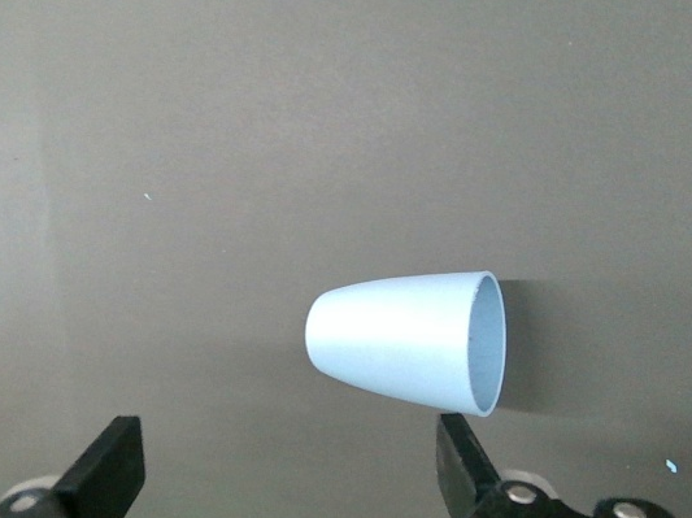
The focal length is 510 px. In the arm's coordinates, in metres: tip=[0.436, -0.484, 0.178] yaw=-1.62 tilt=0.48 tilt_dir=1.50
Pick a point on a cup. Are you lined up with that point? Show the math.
Cup: pixel (418, 339)
Where the gripper would land: (403, 359)
Offset right in the image ~ 0.008 m
Offset up in the image ~ 0.012 m
Image right, in the arm's axes = (cos(yaw), sin(yaw)) = (cos(-1.62), sin(-1.62)) = (-0.049, -0.999)
Image up, in the arm's axes = (-sin(yaw), cos(yaw)) = (0.999, -0.049)
Move = offset right * image right + offset up * image up = 0.008 * (-0.049, -0.999) + 0.012 * (0.999, -0.049) = (0.012, -0.009) m
New position = tip + move = (0.436, -0.484) + (0.012, -0.009) = (0.448, -0.493) m
Length of the move = sqrt(0.012**2 + (-0.009)**2) = 0.015 m
Lined up (within 0.02 m)? 0.015 < 0.02, so yes
